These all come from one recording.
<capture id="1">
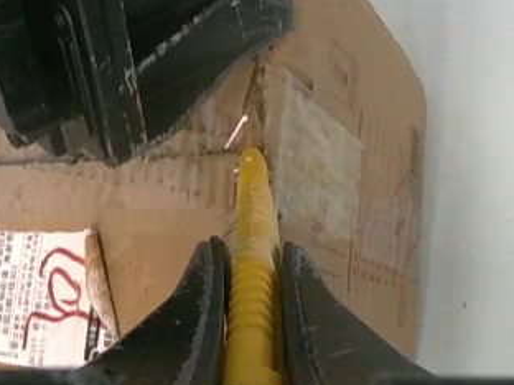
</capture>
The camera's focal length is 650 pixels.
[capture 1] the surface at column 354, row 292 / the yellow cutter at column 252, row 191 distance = 12.3 cm.
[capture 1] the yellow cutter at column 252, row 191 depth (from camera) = 16.2 cm.
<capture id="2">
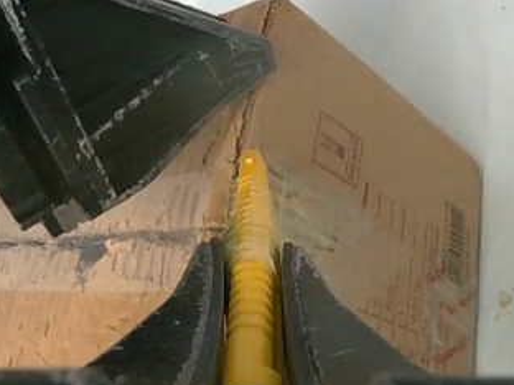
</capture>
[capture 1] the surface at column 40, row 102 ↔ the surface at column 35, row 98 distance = 0.2 cm.
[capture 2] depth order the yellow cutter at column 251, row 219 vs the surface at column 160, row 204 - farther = The surface at column 160, row 204.
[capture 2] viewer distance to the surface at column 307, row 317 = 10.1 cm.
